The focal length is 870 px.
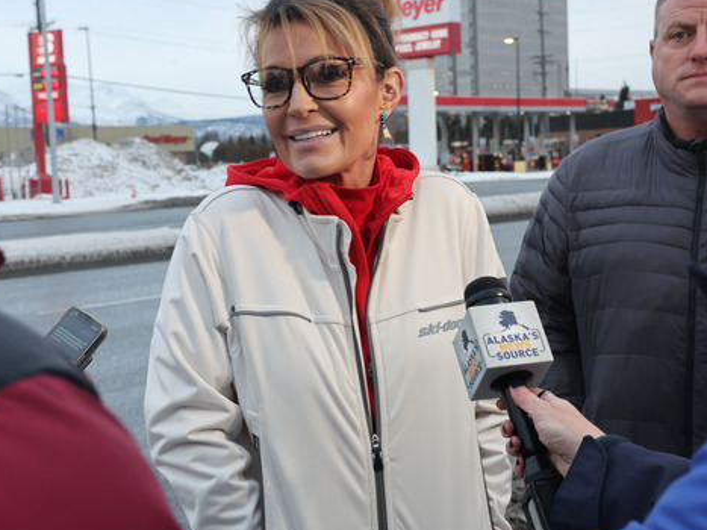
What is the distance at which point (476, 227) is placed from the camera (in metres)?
2.50

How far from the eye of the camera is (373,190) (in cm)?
241

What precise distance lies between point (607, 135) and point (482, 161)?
4444cm

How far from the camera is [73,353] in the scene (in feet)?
6.78

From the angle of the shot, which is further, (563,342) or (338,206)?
(563,342)

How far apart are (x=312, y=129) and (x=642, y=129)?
134cm

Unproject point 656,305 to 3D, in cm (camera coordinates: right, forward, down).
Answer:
(97, 281, 13)

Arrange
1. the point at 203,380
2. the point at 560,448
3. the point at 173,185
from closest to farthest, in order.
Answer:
the point at 560,448 < the point at 203,380 < the point at 173,185

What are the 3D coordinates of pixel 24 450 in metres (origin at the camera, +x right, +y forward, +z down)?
(-0.28, 0.74, 0.16)

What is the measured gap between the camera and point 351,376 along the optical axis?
7.09 ft

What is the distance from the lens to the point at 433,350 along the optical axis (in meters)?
2.24

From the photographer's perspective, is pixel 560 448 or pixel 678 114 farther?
pixel 678 114

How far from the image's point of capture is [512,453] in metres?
1.71

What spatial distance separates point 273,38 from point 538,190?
2308 centimetres

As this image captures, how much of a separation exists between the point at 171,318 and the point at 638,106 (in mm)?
30626

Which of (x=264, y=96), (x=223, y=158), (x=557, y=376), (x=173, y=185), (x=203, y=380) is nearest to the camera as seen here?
(x=203, y=380)

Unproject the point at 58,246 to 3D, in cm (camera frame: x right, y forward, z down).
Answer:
(-400, 1163, -26)

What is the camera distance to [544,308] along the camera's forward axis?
3.16m

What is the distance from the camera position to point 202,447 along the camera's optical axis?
2.11 m

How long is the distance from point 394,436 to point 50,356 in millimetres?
1447

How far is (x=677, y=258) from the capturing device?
111 inches

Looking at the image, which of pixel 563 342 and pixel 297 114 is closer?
pixel 297 114

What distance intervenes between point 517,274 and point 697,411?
822mm
